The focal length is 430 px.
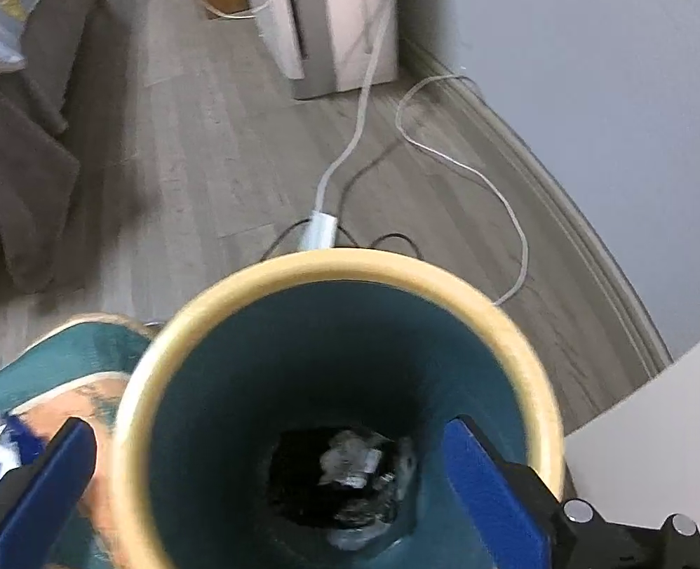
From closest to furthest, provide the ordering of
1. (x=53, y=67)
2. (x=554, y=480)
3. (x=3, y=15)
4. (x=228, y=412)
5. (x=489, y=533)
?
1. (x=489, y=533)
2. (x=554, y=480)
3. (x=228, y=412)
4. (x=3, y=15)
5. (x=53, y=67)

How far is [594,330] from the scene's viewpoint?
539mm

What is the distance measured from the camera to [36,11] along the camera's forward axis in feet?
2.137

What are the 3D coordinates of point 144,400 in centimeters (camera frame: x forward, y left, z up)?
(22.6, 11.9, -6.9)

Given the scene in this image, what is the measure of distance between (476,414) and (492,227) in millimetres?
407

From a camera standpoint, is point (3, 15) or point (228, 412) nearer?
point (228, 412)

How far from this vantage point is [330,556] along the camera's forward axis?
35.0 centimetres

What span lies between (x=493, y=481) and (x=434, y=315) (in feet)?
0.671

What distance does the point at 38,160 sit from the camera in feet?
1.891

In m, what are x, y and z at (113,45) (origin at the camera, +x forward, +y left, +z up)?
(1.157, 0.767, 0.848)

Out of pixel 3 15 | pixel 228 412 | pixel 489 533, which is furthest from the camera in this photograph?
pixel 3 15

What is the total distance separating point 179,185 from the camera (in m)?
0.717

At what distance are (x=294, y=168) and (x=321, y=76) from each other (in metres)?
0.242

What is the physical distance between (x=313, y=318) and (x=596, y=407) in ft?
1.367

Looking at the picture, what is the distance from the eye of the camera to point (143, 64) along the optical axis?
40.32 inches

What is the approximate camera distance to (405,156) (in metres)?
0.732

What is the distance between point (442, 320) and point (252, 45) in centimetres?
103.4

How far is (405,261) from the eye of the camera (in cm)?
28.1

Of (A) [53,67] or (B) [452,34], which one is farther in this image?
(A) [53,67]

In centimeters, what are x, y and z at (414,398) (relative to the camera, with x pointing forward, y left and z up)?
(38.3, -6.1, -10.2)

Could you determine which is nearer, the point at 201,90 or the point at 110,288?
the point at 110,288

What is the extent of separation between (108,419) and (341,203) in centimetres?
50.0

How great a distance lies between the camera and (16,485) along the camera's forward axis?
6.0 cm
